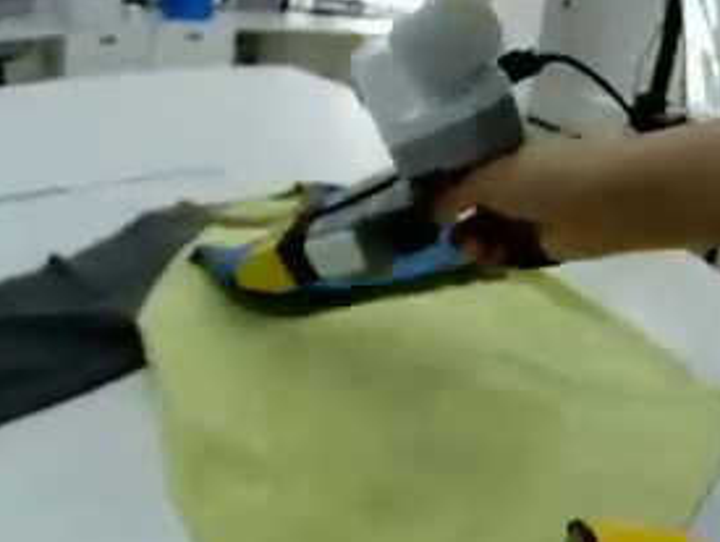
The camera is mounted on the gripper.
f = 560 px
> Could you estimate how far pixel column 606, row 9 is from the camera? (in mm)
Somewhere near 4207 millimetres.
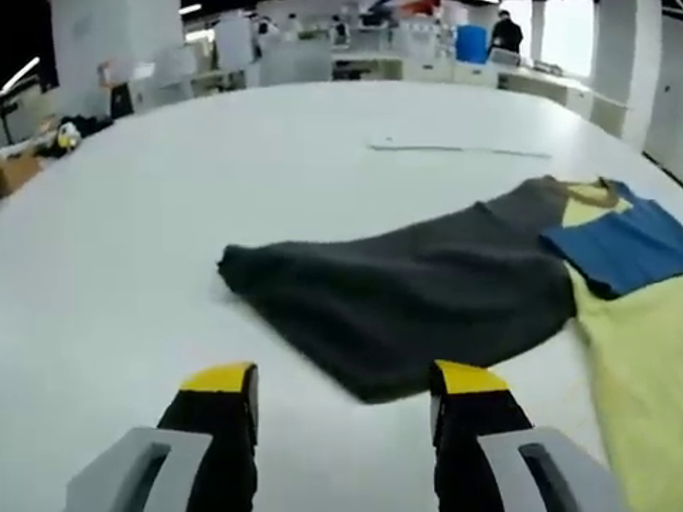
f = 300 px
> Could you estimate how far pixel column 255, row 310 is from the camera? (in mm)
Somewhere near 180 millimetres.
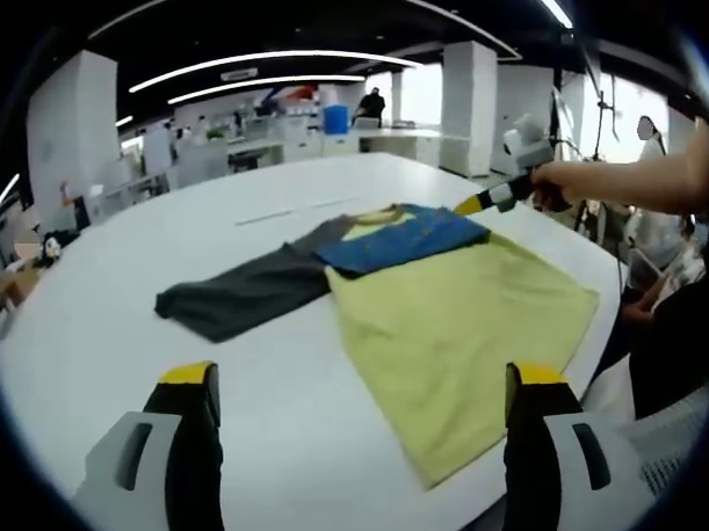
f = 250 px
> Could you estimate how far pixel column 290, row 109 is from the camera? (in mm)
Somewhere near 5038 millimetres.
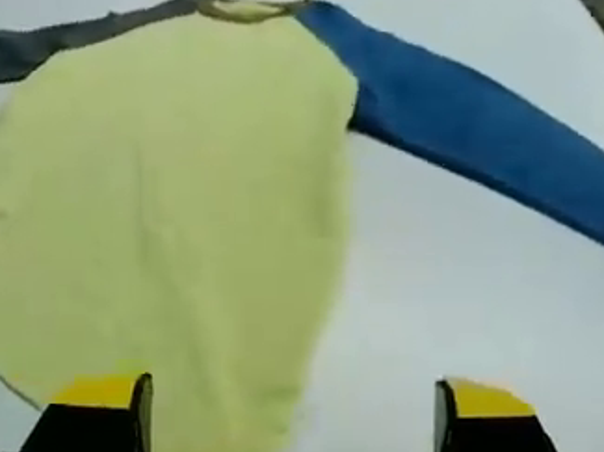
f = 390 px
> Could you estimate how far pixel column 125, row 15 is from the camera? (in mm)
Somewhere near 393 millimetres.
